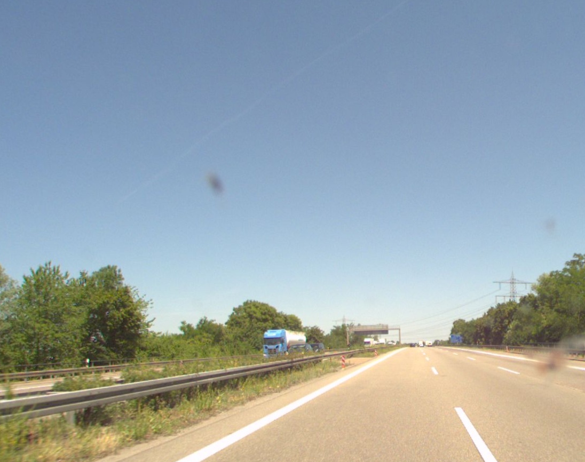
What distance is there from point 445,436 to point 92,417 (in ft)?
20.3

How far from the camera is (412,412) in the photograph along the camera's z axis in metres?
10.1

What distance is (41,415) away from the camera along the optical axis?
8.17 meters

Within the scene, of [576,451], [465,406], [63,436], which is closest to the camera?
[576,451]

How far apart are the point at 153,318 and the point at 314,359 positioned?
3300 centimetres

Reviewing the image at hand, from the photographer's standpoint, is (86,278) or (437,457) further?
(86,278)

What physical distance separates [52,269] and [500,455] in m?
54.2

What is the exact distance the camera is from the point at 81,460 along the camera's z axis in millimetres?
7311

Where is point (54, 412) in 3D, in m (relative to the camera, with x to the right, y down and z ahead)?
(-3.48, 2.77, 8.64)

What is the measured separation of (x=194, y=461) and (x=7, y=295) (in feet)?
159

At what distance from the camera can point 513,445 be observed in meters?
6.37

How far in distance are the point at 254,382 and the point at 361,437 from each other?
10.5 metres

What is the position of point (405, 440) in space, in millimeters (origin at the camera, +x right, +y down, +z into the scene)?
(1652, 3048, 7180)

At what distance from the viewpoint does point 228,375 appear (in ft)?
51.2

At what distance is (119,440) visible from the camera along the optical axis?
330 inches

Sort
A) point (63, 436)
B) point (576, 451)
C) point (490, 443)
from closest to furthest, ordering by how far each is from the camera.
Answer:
point (576, 451) → point (490, 443) → point (63, 436)

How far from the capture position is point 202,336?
84272 mm

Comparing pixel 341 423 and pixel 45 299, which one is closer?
pixel 341 423

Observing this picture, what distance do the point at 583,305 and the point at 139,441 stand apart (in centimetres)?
5197

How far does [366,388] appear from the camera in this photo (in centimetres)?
1578

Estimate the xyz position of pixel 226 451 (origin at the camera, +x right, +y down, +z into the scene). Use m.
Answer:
(-0.93, 3.09, 7.42)

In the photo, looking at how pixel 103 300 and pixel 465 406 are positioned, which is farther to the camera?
pixel 103 300

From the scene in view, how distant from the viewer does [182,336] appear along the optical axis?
8078cm
